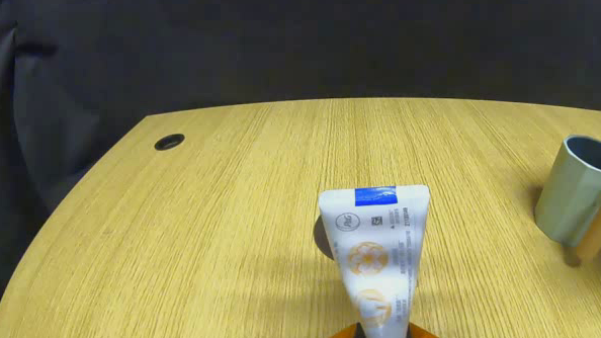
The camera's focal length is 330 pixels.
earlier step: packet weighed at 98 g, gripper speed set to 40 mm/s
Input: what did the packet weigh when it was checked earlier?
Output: 98 g
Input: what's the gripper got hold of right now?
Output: it's holding a white packet with orange print and a blue patch at the top.
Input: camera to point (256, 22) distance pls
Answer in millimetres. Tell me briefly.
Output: Depth: 630 millimetres.
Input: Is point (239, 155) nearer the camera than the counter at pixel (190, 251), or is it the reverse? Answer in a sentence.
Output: Pretty sure it's the counter at pixel (190, 251).
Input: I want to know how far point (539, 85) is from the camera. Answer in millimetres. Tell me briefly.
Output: Looks like 633 millimetres.
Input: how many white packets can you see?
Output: there's just one white packet.
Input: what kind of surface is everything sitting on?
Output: a light wood-grain tabletop
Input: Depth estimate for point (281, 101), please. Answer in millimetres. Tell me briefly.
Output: Around 742 millimetres.
